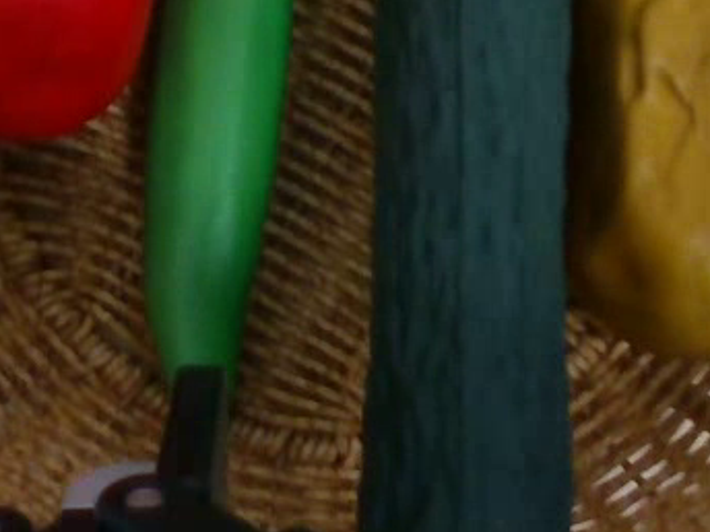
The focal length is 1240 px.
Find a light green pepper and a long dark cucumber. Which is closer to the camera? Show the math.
Light green pepper: at (221, 73), depth ≈ 25.3 cm
Long dark cucumber: at (467, 176), depth ≈ 21.5 cm
Depths: 21.5 < 25.3
Closer to the camera: long dark cucumber
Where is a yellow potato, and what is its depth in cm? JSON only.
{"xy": [708, 133], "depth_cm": 23.4}
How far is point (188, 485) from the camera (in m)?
0.140
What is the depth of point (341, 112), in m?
0.284
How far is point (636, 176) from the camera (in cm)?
23.3
